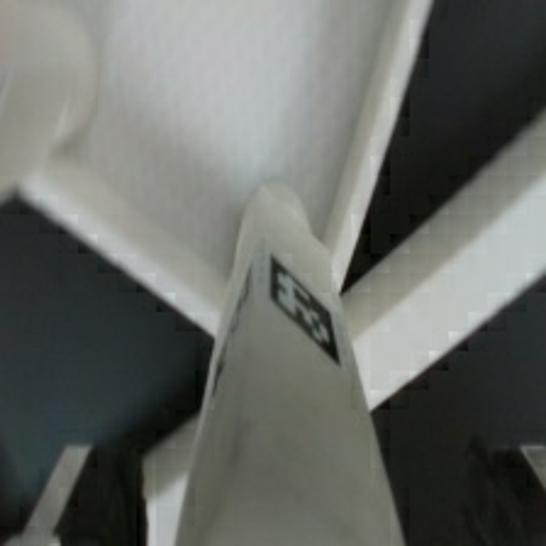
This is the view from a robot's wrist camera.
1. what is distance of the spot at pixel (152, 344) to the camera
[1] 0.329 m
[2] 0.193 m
2
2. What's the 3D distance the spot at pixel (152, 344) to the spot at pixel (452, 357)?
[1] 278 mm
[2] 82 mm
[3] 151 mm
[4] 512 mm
3
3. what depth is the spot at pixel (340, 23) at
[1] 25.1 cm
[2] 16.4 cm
2
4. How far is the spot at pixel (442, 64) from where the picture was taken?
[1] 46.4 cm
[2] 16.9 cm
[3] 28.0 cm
2
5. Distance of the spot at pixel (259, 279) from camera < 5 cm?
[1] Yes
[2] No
2
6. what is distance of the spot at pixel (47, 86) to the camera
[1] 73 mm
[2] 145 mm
2
